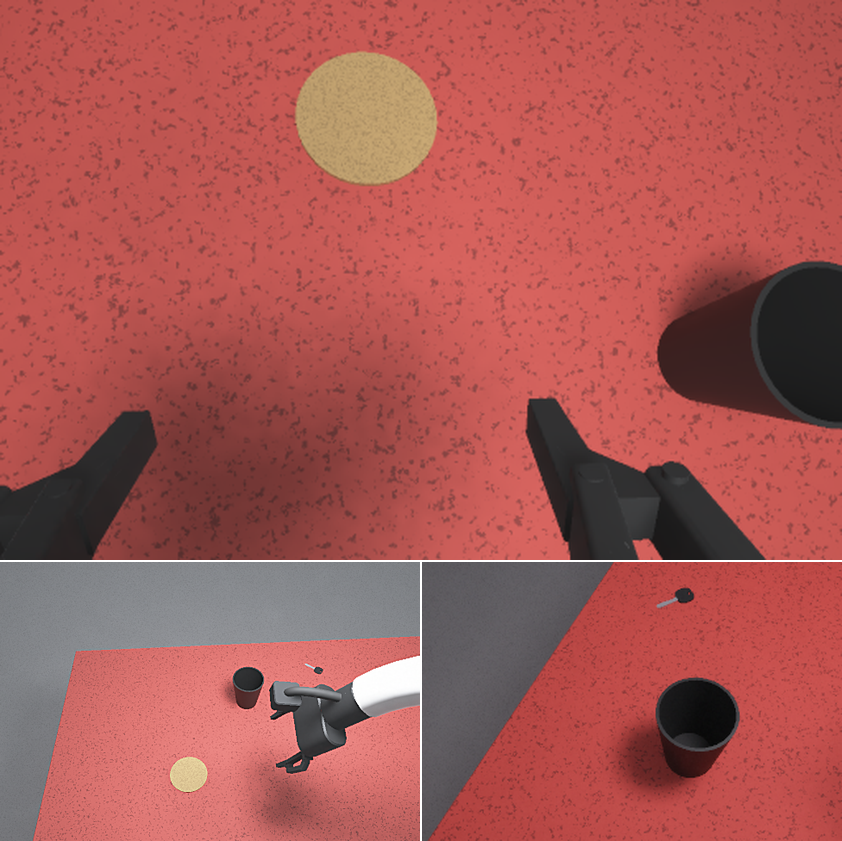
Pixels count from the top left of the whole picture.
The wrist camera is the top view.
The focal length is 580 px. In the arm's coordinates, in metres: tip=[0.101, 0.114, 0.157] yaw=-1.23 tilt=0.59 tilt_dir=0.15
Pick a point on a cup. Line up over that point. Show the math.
Cup: pixel (801, 346)
Spot straight below the gripper: (331, 409)
Offset right in the image ≈ 0.253 m
Offset up in the image ≈ 0.027 m
Image right, in the arm's axes = (cos(yaw), sin(yaw)) = (cos(-1.23), sin(-1.23)) = (0.334, -0.942)
Image up, in the arm's axes = (-sin(yaw), cos(yaw)) = (0.942, 0.334)
Move = offset right * image right + offset up * image up = 0.253 * (0.334, -0.942) + 0.027 * (0.942, 0.334) = (0.110, -0.229) m
Target = tip + move = (0.101, 0.114) + (0.110, -0.229) = (0.211, -0.115) m
Length of the move = sqrt(0.110^2 + (-0.229)^2) = 0.254 m
Lined up before the move (within 0.02 m)? 0.254 >= 0.02, so no
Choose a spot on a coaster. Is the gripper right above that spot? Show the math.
Coaster: pixel (366, 119)
Spot straight below the gripper: (331, 409)
Offset right in the image ≈ 0.022 m
Offset up in the image ≈ 0.174 m
Image right, in the arm's axes = (cos(yaw), sin(yaw)) = (cos(-1.23), sin(-1.23)) = (0.334, -0.942)
Image up, in the arm's axes = (-sin(yaw), cos(yaw)) = (0.942, 0.334)
Move = offset right * image right + offset up * image up = 0.022 * (0.334, -0.942) + 0.174 * (0.942, 0.334) = (0.171, 0.037) m
Target = tip + move = (0.101, 0.114) + (0.171, 0.037) = (0.272, 0.151) m
Length of the move = sqrt(0.171^2 + 0.037^2) = 0.175 m
Lined up (within 0.02 m)? 0.175 >= 0.02, so no
